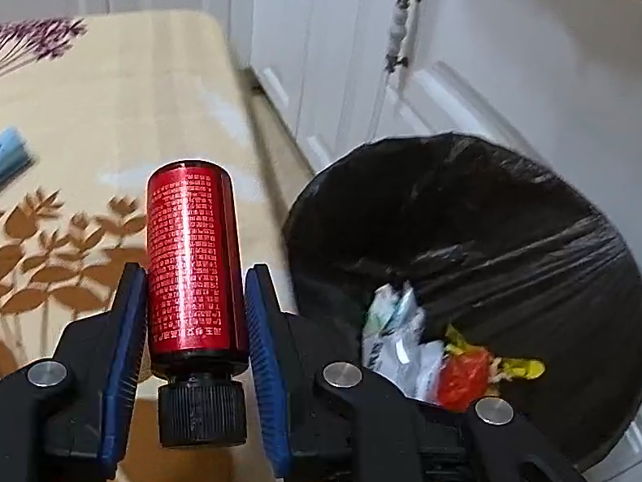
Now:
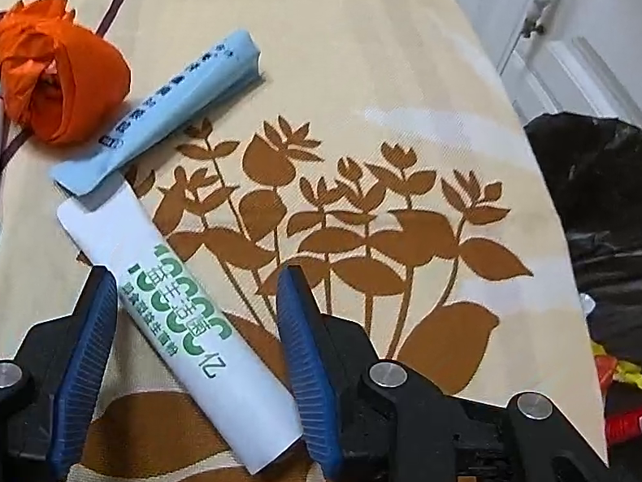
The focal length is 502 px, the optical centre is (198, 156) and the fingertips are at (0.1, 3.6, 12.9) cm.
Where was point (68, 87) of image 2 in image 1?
out of view
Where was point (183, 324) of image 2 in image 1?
out of view
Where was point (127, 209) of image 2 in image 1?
out of view
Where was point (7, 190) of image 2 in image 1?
out of view
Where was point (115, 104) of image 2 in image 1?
out of view
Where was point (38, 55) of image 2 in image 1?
out of view
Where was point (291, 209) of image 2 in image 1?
[26, 255]
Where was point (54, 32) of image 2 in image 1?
out of view
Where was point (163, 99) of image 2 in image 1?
out of view
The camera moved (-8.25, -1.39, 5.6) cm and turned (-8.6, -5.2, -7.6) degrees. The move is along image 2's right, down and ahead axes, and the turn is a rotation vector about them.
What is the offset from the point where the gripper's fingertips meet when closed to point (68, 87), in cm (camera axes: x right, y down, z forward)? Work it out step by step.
Match in image 1: out of view, so can't triangulate
Estimated depth ≈ 14.7 cm
Right of the camera = (x - centre x) × depth / focal length = (68 - 198) × 14.7 / 502 = -3.8 cm
Down from the camera = (y - centre y) × depth / focal length = (87 - 156) × 14.7 / 502 = -2.0 cm
From the fingertips = (right, down, depth) - fingertips = (-3.8, -2.0, 14.7) - (0.1, 3.6, 12.9) = (-3.9, -5.6, 1.8) cm
Between the fingers? no
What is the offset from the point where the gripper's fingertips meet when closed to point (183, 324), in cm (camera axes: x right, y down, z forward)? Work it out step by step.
Match in image 1: out of view, so can't triangulate
Estimated depth ≈ 11.6 cm
Right of the camera = (x - centre x) × depth / focal length = (183 - 198) × 11.6 / 502 = -0.3 cm
Down from the camera = (y - centre y) × depth / focal length = (324 - 156) × 11.6 / 502 = 3.9 cm
From the fingertips = (right, down, depth) - fingertips = (-0.3, 3.9, 11.6) - (0.1, 3.6, 12.9) = (-0.4, 0.3, -1.3) cm
Between the fingers? yes
